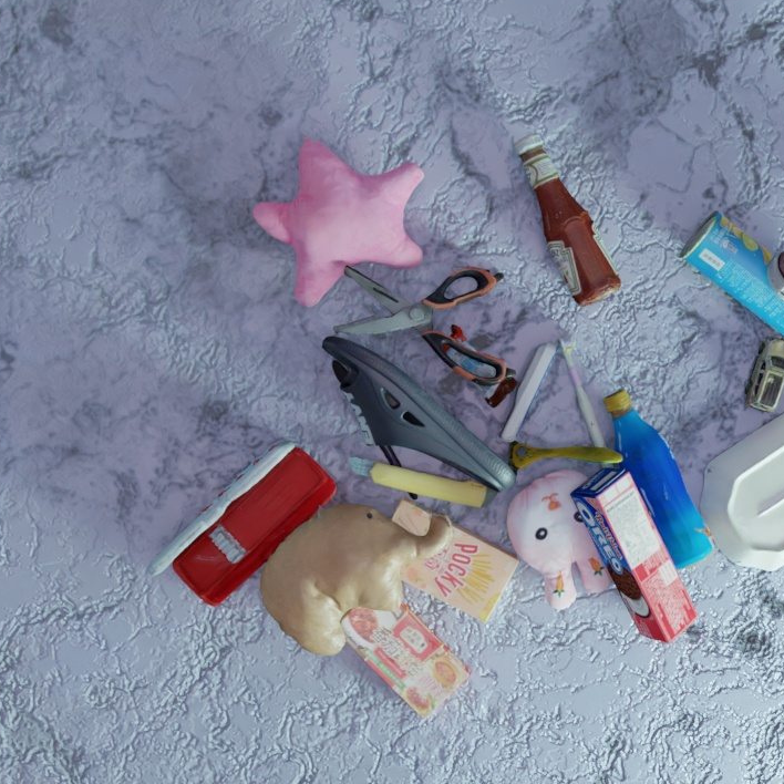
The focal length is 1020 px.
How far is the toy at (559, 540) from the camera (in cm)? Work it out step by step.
Edges: (539, 477), (569, 607)
Real size ≈ 15.5 cm
Size in the image = √((569 - 539)² + (607 - 477)²) = 133 px
Distance = focal length × real size / size in the image = 1020 × 15.5 / 133 = 118.9 cm
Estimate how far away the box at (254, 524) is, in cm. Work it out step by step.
Edges: (186, 585), (315, 459)
Real size ≈ 20.0 cm
Size in the image = √((315 - 186)² + (585 - 459)²) = 180 px
Distance = focal length × real size / size in the image = 1020 × 20.0 / 180 = 113.3 cm
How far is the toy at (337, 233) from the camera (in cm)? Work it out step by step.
Edges: (252, 211), (404, 211)
Real size ≈ 17.1 cm
Size in the image = 404 - 252 = 152 px
Distance = focal length × real size / size in the image = 1020 × 17.1 / 152 = 114.8 cm
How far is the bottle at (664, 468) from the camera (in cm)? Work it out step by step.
Edges: (612, 393), (702, 559)
Real size ≈ 22.2 cm
Size in the image = √((702 - 612)² + (559 - 393)²) = 189 px
Distance = focal length × real size / size in the image = 1020 × 22.2 / 189 = 119.8 cm
